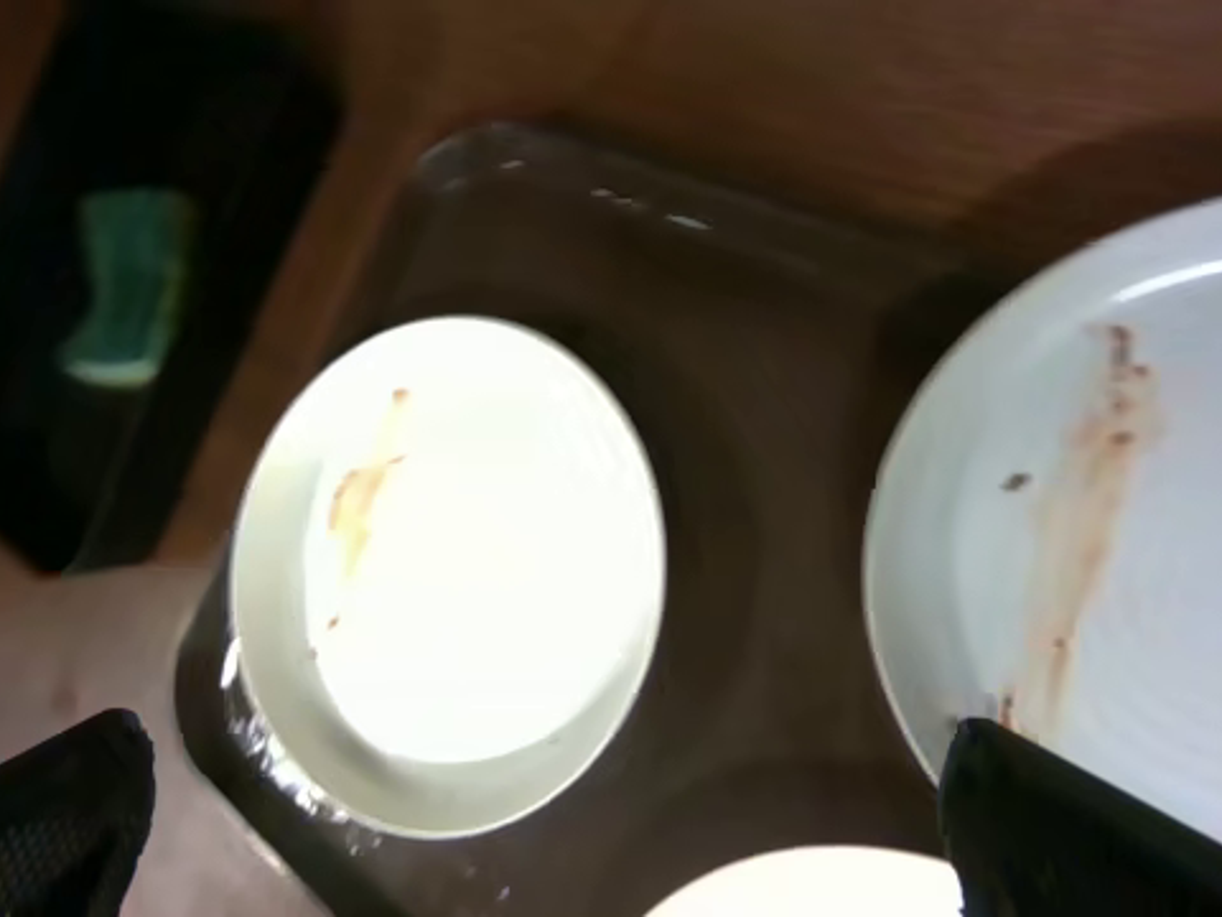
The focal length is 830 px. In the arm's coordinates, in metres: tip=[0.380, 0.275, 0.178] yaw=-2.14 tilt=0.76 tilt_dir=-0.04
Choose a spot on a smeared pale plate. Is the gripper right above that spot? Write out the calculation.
Smeared pale plate: pixel (1210, 510)
Where the gripper would land: (797, 678)
Offset right in the picture ~ 0.107 m
Offset up in the picture ~ 0.045 m
Picture right, in the arm's axes = (cos(yaw), sin(yaw)) = (cos(-2.14), sin(-2.14)) = (-0.539, -0.842)
Picture up, in the arm's axes = (-sin(yaw), cos(yaw)) = (0.842, -0.539)
Move = offset right * picture right + offset up * picture up = 0.107 * (-0.539, -0.842) + 0.045 * (0.842, -0.539) = (-0.020, -0.114) m
Target = tip + move = (0.380, 0.275) + (-0.020, -0.114) = (0.360, 0.161) m
Length of the move = sqrt((-0.020)**2 + (-0.114)**2) = 0.116 m
Lined up (within 0.02 m)? 0.116 >= 0.02, so no
